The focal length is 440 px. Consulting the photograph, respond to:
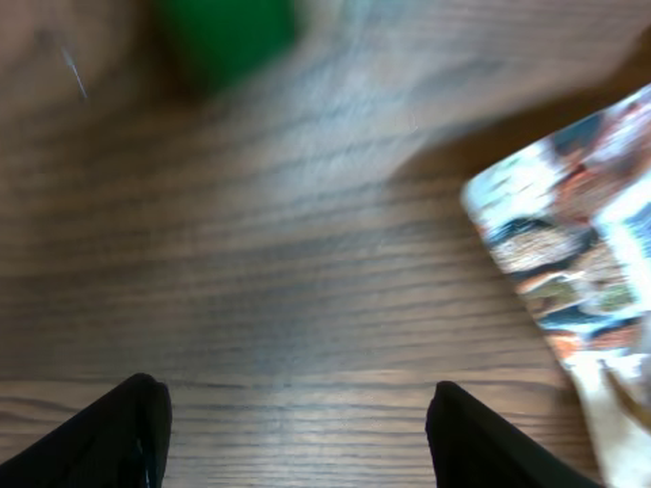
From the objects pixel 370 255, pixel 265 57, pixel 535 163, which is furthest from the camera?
pixel 370 255

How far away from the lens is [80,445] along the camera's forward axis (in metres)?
0.061

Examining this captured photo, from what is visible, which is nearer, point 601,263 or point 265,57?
point 601,263

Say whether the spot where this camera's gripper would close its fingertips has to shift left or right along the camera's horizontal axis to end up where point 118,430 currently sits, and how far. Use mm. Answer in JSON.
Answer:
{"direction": "left", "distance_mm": 28}

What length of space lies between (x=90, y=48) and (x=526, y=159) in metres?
0.132

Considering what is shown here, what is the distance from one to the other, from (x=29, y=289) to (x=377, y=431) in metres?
0.144

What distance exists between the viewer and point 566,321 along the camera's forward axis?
13.6cm

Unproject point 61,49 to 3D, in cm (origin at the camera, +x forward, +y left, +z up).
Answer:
(13.1, 8.2, 6.1)

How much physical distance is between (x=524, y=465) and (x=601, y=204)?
0.266 ft

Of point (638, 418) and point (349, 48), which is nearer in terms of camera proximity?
point (349, 48)

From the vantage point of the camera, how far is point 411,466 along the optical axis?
0.191 metres

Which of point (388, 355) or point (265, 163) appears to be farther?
point (388, 355)

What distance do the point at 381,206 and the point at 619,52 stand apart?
3.89 inches

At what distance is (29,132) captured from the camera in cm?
13.5

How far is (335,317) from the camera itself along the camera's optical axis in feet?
0.551

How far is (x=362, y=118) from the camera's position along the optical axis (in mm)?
152

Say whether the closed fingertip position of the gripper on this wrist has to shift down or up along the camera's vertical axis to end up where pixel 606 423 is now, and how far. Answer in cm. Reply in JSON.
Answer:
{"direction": "down", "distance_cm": 3.5}

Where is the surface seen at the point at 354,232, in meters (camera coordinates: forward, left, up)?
(0.161, -0.010, 0.004)

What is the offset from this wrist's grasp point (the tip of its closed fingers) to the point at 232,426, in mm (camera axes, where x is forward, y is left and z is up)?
(77, 30, -38)

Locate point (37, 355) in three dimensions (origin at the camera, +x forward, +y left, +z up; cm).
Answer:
(15.3, 10.5, -4.1)

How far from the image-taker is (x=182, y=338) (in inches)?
6.30

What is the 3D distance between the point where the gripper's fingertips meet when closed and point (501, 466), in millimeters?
44

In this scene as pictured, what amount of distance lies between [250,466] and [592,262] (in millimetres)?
145

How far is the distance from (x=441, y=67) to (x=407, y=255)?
2.62 inches

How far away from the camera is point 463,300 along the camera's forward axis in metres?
0.175

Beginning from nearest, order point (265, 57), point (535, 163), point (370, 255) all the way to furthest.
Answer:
1. point (535, 163)
2. point (265, 57)
3. point (370, 255)

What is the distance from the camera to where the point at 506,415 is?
19.2 cm
